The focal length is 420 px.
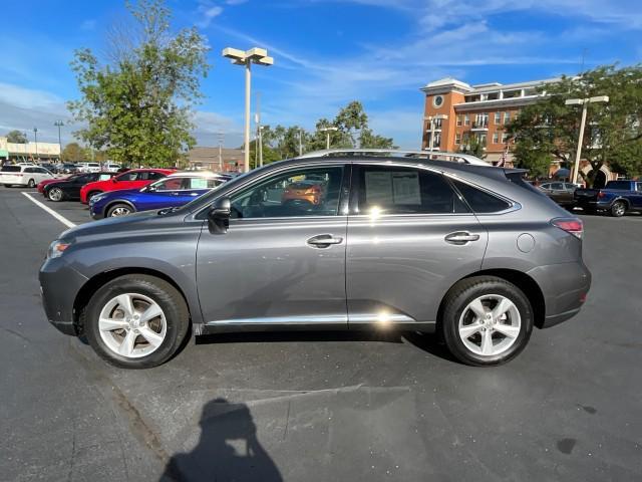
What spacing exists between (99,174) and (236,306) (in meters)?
20.0

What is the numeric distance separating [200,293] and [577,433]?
9.19 ft

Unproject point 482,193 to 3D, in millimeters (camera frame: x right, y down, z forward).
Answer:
(1347, -399, 3549)

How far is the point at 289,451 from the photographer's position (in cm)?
252

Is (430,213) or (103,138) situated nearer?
(430,213)

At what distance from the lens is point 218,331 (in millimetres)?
3457

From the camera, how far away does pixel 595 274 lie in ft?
23.7

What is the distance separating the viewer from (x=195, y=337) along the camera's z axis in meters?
4.12

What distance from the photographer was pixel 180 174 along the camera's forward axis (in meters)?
11.6

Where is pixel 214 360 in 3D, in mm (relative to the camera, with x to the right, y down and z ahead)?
(-917, 1029, 3639)

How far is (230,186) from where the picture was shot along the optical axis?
3535 millimetres

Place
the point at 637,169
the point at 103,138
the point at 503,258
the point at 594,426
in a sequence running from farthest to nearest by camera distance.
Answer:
the point at 637,169, the point at 103,138, the point at 503,258, the point at 594,426

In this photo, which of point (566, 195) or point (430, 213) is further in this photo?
point (566, 195)

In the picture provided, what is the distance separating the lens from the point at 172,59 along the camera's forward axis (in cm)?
2189

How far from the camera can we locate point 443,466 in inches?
95.3

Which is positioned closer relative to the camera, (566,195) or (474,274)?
(474,274)

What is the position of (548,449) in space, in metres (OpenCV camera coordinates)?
(1.38, 1.27, 2.58)

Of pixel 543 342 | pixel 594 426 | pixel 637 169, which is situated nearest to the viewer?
pixel 594 426

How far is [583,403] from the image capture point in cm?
310

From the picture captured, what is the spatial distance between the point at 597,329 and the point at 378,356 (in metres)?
2.62

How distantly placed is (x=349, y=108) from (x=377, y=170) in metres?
37.6

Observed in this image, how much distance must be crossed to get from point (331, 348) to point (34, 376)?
94.9 inches

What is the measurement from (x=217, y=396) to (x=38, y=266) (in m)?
5.29
